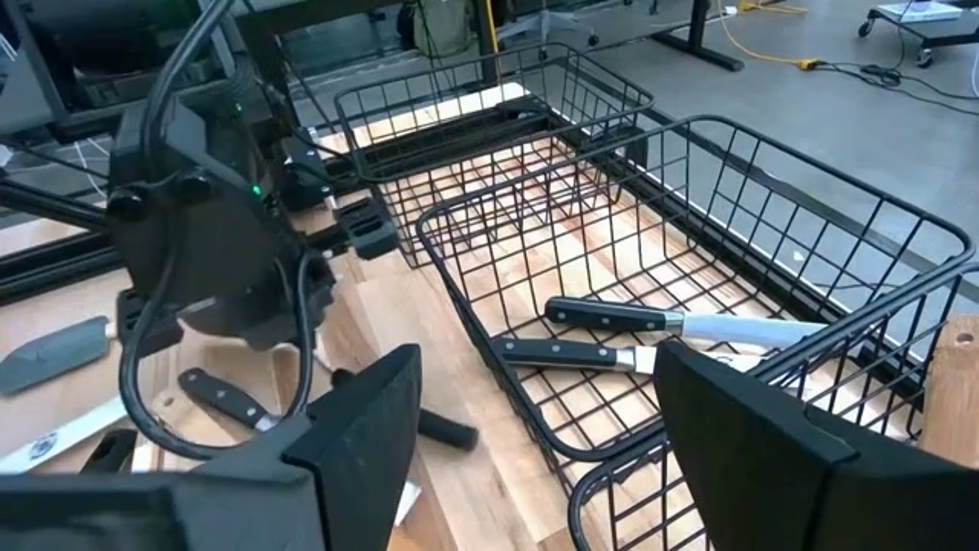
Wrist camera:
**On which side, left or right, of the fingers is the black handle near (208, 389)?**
Left

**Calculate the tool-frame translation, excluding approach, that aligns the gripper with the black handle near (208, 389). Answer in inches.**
9.6 inches left, 6.6 inches down

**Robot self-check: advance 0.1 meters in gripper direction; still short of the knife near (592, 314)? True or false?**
True

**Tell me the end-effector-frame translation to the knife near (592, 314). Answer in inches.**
2.6 inches right, 4.6 inches down, 10.8 inches forward

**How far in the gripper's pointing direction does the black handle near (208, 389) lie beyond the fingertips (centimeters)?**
24.0 centimeters

